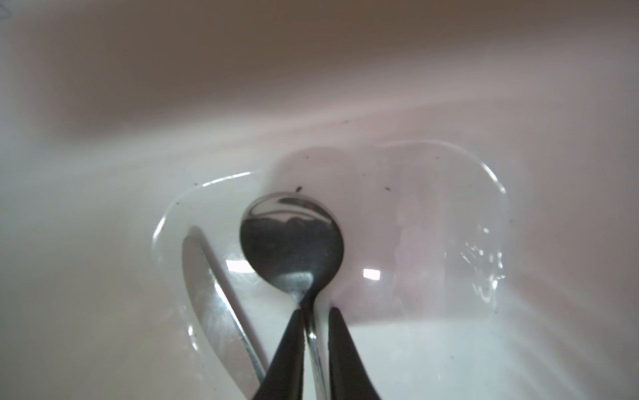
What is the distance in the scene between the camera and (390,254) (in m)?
0.083

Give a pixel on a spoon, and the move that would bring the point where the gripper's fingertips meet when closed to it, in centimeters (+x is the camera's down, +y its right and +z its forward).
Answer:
(292, 242), offset (-3.4, -0.8, -1.3)

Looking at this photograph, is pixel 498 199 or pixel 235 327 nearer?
pixel 498 199

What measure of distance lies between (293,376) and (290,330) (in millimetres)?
19

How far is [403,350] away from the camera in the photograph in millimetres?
100

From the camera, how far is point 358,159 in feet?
0.247

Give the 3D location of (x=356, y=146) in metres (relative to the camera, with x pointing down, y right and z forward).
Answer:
(-0.015, 0.013, 0.075)

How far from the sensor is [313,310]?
90 millimetres

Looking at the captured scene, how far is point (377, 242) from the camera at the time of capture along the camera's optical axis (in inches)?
3.22

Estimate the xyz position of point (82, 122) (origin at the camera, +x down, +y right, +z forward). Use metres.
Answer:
(-0.023, -0.077, 0.074)

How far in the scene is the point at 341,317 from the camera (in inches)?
3.38

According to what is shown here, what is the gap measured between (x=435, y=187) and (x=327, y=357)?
80mm

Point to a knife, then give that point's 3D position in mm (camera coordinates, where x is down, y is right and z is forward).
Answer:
(214, 304), at (44, -44, 96)

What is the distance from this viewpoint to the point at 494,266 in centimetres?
8.3

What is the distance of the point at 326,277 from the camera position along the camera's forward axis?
8.4 cm

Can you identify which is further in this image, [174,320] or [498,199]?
[174,320]

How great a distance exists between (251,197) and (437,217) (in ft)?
0.215
